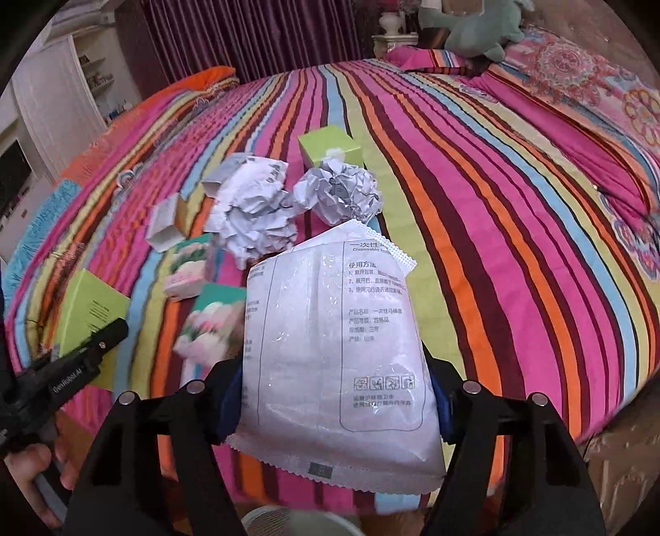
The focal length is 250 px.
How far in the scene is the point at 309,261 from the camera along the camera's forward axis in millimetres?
100

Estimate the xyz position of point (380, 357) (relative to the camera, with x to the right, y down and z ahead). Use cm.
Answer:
(1.6, 2.9, 8.3)

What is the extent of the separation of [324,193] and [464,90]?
2.168 feet

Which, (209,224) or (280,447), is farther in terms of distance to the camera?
(209,224)

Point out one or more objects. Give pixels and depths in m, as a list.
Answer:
- white plastic packet (330, 338): 0.087 m

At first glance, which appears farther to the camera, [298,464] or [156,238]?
[156,238]

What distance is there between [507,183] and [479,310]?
192mm

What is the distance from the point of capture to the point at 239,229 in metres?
0.202

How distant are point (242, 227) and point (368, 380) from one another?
0.169m

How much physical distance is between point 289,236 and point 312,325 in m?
0.139

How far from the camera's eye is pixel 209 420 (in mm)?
63

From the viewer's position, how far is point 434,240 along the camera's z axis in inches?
8.53

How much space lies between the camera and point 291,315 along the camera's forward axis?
0.092 metres

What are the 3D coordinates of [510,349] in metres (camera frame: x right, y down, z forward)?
(0.130, 0.058, 0.148)

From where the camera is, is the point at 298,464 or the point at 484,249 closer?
the point at 298,464

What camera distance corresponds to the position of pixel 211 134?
0.524 meters

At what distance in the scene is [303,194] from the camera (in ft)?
0.660

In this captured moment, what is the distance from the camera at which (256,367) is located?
0.289 ft
